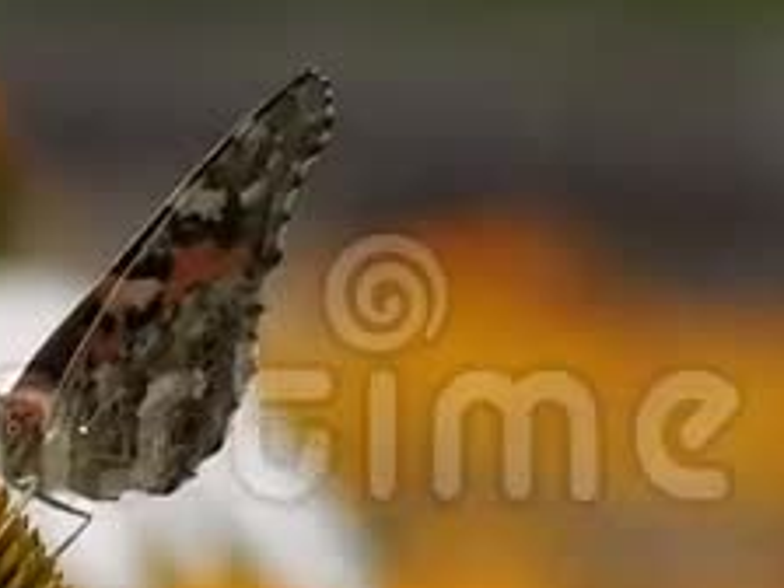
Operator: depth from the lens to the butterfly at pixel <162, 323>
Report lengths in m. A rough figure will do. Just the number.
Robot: 0.38
